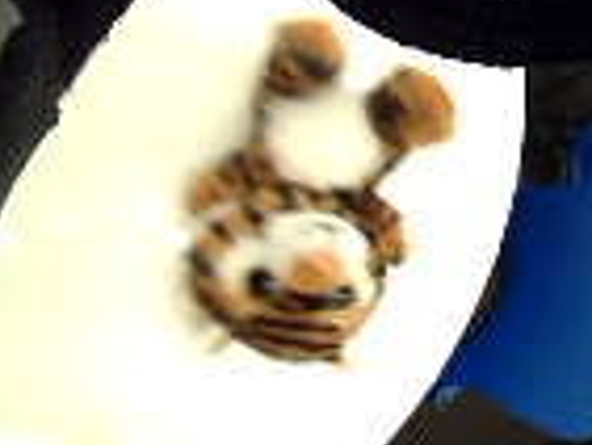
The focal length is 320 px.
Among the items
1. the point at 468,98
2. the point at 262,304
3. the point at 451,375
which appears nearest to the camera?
the point at 262,304

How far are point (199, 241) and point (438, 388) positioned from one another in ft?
1.765

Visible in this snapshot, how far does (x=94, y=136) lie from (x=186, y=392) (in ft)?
0.507

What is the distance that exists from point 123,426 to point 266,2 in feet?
0.912

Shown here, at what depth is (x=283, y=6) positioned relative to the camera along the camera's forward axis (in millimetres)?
187

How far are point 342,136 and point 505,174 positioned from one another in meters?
0.180

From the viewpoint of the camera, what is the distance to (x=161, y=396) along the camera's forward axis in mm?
167

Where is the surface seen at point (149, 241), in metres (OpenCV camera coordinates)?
(-0.080, 0.009, 0.166)

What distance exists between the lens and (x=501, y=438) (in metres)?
1.005

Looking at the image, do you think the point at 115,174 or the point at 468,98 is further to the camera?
the point at 468,98

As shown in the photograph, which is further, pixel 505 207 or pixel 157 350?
pixel 505 207

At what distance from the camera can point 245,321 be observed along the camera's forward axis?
0.129m

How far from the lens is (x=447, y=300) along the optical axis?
238 millimetres

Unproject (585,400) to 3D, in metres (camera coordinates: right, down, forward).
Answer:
(0.439, 0.268, 0.308)

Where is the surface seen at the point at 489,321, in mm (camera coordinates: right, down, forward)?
(343, 173, 482)

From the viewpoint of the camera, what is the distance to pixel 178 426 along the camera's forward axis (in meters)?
0.169

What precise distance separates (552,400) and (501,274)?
244mm

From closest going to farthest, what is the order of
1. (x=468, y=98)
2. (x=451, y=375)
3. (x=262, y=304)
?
(x=262, y=304) → (x=468, y=98) → (x=451, y=375)

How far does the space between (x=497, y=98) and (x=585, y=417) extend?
488 mm

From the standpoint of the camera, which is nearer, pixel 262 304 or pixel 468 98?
pixel 262 304

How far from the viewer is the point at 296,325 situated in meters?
0.128

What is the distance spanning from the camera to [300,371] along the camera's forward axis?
0.643 ft

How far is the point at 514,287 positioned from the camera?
1.551 ft
